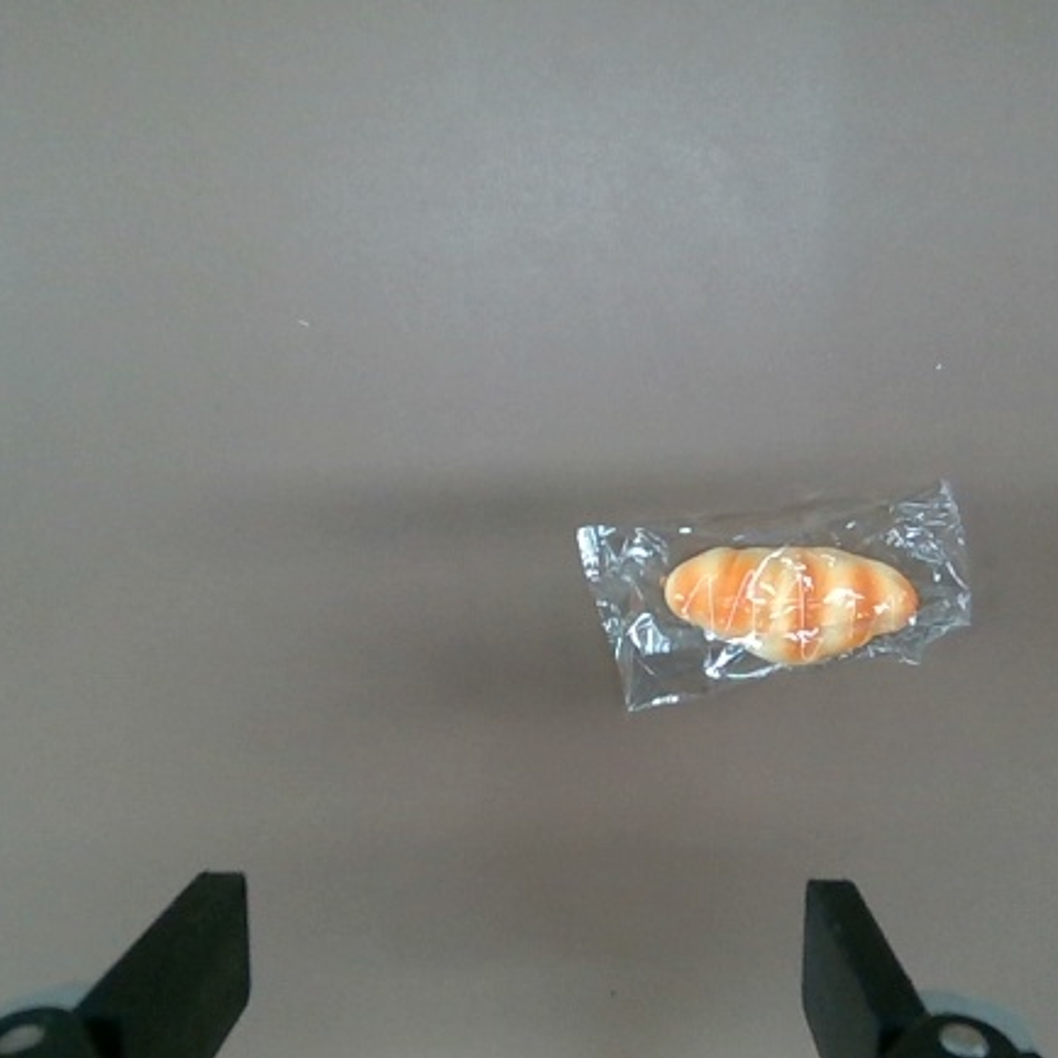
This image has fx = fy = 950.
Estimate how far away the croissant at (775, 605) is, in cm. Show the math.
Actual span ≈ 13.1 cm
Opposite edges: (670, 605), (917, 605)
Apparent span = 917 - 670 = 247 px
Depth = focal length * actual span / apparent span = 950 * 13.1 / 247 = 50.4 cm
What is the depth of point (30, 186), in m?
0.484
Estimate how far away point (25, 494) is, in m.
0.520
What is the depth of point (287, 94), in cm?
47.2
